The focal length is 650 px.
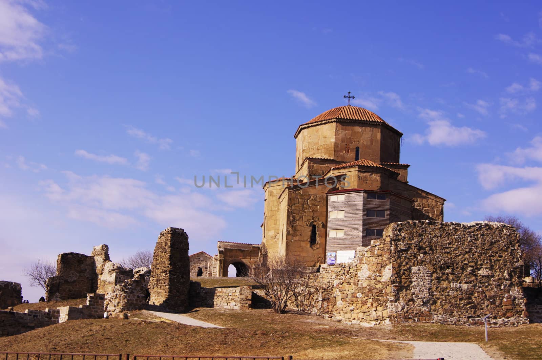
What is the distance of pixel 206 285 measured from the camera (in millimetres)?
36375

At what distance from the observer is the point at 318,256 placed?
38781mm

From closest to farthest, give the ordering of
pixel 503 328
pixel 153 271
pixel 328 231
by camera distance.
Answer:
pixel 503 328
pixel 153 271
pixel 328 231

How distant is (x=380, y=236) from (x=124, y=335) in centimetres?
1873

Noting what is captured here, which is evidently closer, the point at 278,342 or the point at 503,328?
the point at 278,342

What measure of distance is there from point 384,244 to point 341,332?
4.65 m

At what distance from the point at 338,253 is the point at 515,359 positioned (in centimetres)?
2017

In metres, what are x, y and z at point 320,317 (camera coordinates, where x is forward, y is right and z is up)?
(25.12, 1.92, -5.30)

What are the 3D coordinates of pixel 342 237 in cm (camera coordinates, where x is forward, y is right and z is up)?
(3697, 405, -326)

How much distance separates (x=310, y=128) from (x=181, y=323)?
25252 millimetres

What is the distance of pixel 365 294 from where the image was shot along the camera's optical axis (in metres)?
24.2

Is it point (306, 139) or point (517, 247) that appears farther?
point (306, 139)

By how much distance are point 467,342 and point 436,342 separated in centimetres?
96

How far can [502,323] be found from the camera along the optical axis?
75.9ft

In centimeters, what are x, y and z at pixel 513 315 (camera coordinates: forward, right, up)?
(2333, 865, -483)

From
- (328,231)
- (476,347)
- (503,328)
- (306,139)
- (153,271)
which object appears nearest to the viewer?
(476,347)

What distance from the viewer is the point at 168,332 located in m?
20.8

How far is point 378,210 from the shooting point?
36.7 m

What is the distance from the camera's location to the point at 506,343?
1884cm

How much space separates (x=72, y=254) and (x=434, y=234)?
1874cm

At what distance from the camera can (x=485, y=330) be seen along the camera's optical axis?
20.9m

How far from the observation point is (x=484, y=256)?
78.7ft

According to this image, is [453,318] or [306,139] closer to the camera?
[453,318]
